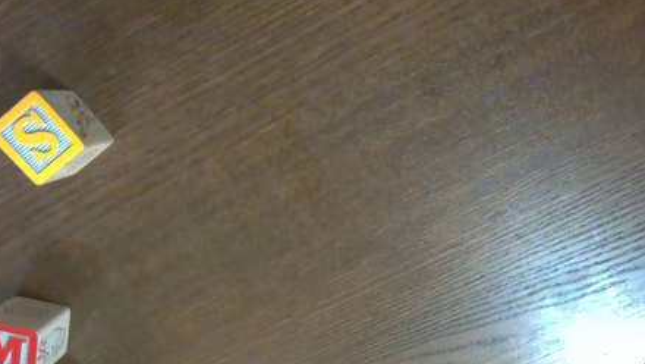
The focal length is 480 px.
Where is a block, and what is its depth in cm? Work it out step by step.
Position in the image: (50, 135)
Edges: (16, 165), (86, 104)
Span in the image = √((86 − 16)² + (165 − 104)²) = 93 px
Real span ≈ 4.1 cm
Distance = focal length × real span / span in the image = 480 × 4.1 / 93 = 21.2 cm
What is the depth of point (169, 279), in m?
0.259
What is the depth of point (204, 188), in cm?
24.6
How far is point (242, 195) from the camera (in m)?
0.248
